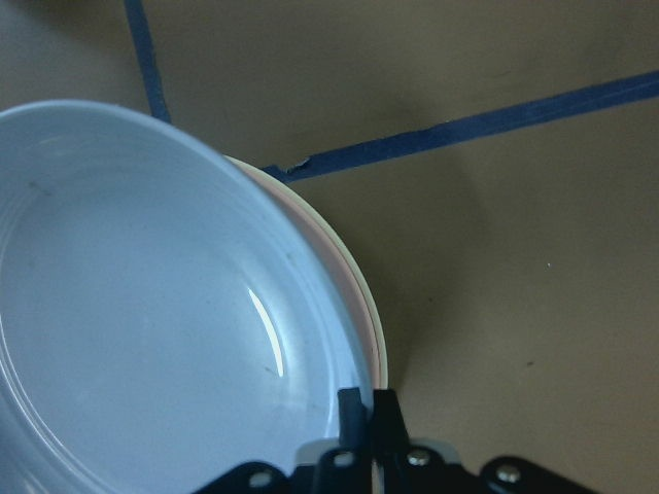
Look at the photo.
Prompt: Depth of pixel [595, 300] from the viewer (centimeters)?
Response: 20.7 cm

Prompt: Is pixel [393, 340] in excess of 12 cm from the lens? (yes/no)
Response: yes

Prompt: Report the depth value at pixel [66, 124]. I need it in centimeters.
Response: 15.8 cm

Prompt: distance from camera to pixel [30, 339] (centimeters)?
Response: 18.7 cm

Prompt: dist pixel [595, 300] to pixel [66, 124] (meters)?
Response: 0.217 m

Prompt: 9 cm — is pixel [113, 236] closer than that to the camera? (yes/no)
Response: no

